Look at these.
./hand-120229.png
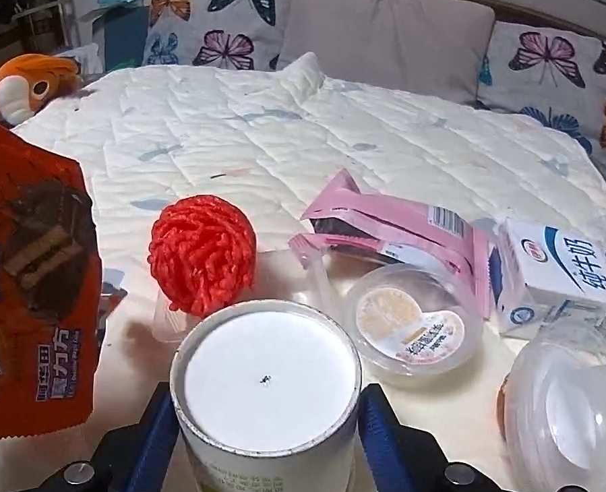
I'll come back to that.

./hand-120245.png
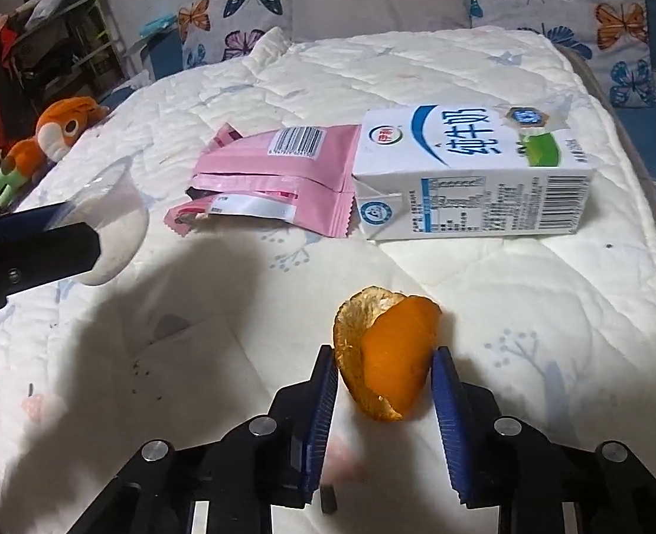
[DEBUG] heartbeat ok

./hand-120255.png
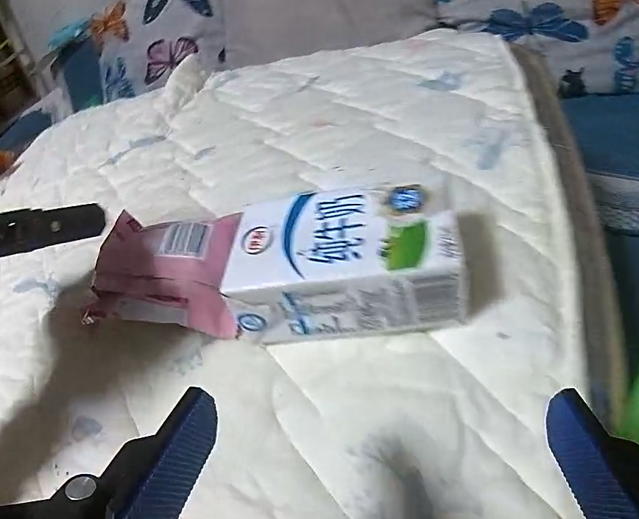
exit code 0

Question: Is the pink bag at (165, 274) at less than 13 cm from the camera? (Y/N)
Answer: N

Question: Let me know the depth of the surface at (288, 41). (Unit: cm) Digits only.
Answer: 106

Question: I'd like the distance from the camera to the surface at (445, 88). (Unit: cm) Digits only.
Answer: 37

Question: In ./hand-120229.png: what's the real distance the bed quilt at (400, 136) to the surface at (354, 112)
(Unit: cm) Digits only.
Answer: 7

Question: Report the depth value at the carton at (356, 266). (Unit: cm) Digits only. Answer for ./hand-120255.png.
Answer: 19

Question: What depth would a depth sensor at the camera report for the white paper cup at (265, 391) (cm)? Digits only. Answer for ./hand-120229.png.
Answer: 11

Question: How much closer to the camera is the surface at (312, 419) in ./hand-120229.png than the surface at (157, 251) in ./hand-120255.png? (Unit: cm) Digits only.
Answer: 16

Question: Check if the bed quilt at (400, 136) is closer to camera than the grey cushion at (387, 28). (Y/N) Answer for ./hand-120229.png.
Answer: Y

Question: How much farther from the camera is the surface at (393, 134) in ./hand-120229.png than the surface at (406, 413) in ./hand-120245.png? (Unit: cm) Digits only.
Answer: 32

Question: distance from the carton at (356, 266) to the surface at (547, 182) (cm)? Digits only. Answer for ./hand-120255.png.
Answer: 15

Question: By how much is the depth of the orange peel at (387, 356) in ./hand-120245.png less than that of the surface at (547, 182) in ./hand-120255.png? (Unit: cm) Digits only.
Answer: 14

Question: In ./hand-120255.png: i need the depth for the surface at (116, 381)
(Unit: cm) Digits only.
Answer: 24

